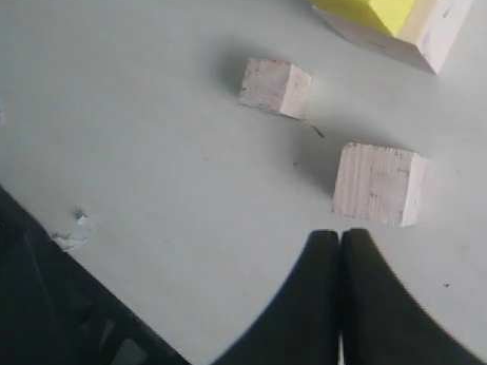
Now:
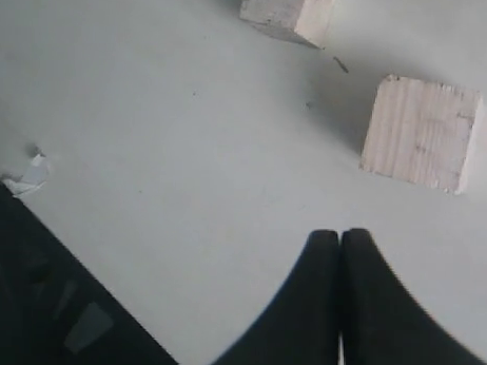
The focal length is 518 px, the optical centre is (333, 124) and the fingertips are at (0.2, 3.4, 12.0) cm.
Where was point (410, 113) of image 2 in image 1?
[365, 170]
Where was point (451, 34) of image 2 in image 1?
[398, 106]
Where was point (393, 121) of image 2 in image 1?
[353, 176]
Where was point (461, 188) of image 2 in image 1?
[405, 222]
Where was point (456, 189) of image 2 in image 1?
[401, 223]
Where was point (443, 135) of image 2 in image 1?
[389, 184]
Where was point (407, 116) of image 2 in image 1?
[363, 172]
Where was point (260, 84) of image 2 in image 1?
[257, 150]
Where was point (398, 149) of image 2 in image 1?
[358, 196]
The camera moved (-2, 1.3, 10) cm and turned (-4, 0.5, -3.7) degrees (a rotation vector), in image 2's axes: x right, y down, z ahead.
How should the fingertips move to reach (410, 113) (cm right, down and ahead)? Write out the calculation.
Match in image 1: (365, 170)
Lens distortion: small
With the camera's turn undone = (365, 170) rotated by (4, -0.5, 3.7) degrees = (358, 136)
Disparity in x = 358 - 410 = -52 px
Pixels from centre = 358 - 333 = 25 px
Depth = (focal length · move right - pixels from centre · move ahead) / disparity = (518 · (-2) - 25 · 10) / (-52) = (-1036 - 250) / (-52) = -1286 / (-52) = 24.7 cm
Right of the camera = (x - centre x) · depth / focal length = (410 - 333) · 24.7 / 518 = 3.7 cm
Down from the camera = (y - centre y) · depth / focal length = (113 - 124) · 24.7 / 518 = -0.5 cm
From the fingertips = (right, down, depth) - fingertips = (3.7, -0.5, 24.7) - (0.2, 3.4, 12.0) = (3.5, -3.9, 12.7) cm
Would closing now pinch that exact spot? no
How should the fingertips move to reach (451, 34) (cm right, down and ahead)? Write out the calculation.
Match in image 1: (398, 106)
Lens distortion: small
With the camera's turn undone = (398, 106) rotated by (4, -0.5, 3.7) degrees = (396, 74)
Disparity in x = 396 - 451 = -55 px
Pixels from centre = 396 - 333 = 63 px
Depth = (focal length · move right - pixels from centre · move ahead) / disparity = (518 · (-2) - 63 · 10) / (-55) = (-1036 - 630) / (-55) = -1666 / (-55) = 30.3 cm
Right of the camera = (x - centre x) · depth / focal length = (451 - 333) · 30.3 / 518 = 6.9 cm
Down from the camera = (y - centre y) · depth / focal length = (34 - 124) · 30.3 / 518 = -5.3 cm
From the fingertips = (right, down, depth) - fingertips = (6.9, -5.3, 30.3) - (0.2, 3.4, 12.0) = (6.7, -8.7, 18.3) cm
Would closing now pinch that exact spot? no
